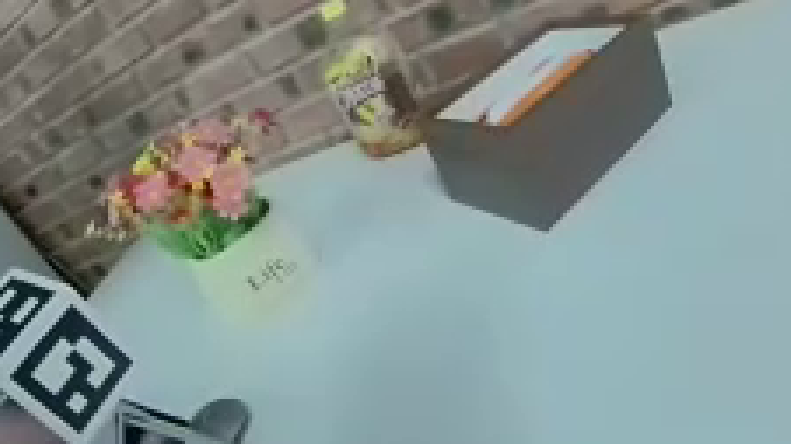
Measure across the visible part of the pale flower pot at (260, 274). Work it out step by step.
Real size: about 10.6 cm
Edges: (211, 300), (305, 245)
Apparent size = sqrt((305 - 211)^2 + (300 - 245)^2) = 109 px
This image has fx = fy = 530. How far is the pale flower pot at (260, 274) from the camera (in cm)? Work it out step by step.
Depth = focal length * real size / apparent size = 530 * 10.6 / 109 = 51.5 cm
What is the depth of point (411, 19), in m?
0.688
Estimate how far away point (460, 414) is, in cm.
31.1
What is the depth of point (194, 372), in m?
0.484
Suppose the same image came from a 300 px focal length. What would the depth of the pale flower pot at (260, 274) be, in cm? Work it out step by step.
Depth = focal length * real size / apparent size = 300 * 10.6 / 109 = 29.2 cm
